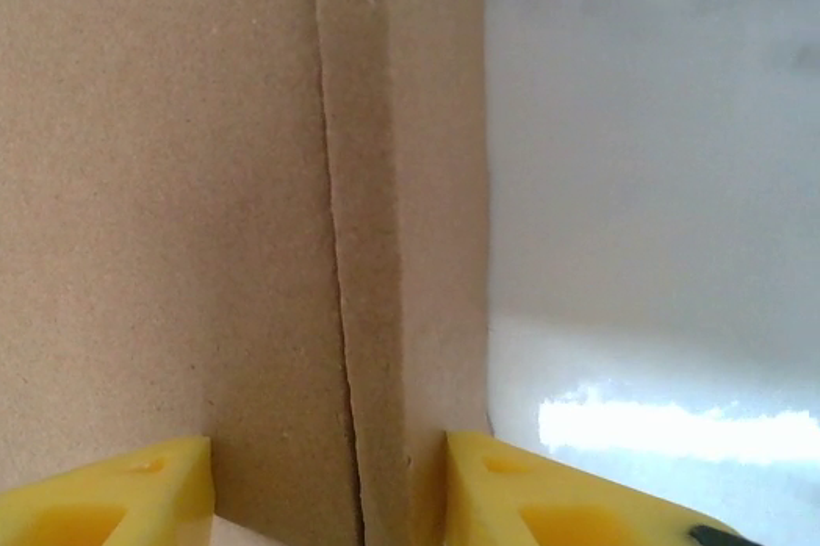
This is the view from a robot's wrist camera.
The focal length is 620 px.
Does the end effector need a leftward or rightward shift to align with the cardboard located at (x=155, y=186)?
left
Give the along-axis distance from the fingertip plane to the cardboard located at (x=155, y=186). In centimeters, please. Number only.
1.5
